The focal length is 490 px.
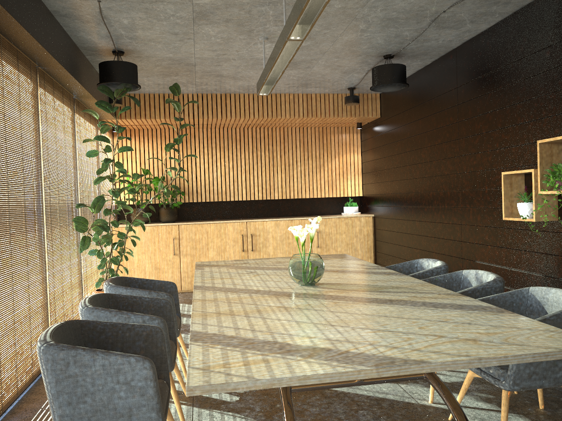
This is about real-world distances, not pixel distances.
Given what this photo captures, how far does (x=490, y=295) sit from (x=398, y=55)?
4020 mm

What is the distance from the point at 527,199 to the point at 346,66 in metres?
3.29

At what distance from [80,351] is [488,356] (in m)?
1.95

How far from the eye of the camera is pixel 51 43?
15.2 feet

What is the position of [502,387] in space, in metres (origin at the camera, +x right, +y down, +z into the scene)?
(1.35, 1.08, 2.97)

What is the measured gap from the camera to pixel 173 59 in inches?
249

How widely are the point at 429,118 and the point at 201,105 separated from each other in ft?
12.4

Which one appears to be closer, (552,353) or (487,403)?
(552,353)

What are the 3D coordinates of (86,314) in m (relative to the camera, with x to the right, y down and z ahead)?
(-1.34, 0.72, 3.36)

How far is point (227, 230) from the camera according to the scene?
29.4ft

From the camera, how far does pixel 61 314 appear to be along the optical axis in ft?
17.9

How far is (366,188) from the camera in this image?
976cm

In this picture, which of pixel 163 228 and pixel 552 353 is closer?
pixel 552 353

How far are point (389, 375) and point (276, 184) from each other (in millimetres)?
7871

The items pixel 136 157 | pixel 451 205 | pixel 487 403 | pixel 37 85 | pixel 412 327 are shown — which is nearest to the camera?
pixel 412 327

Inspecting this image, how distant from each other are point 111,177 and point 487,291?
490 centimetres

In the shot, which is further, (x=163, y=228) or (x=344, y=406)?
(x=163, y=228)

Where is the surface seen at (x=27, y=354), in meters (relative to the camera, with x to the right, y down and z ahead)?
(-2.27, 1.29, 4.35)

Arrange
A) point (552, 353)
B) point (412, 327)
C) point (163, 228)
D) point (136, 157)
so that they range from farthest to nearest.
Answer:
point (136, 157) → point (163, 228) → point (412, 327) → point (552, 353)

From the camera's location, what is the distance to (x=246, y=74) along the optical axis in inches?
283

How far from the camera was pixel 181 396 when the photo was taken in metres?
4.07

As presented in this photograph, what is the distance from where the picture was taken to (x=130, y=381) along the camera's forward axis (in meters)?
2.50

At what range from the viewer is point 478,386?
4.06 metres
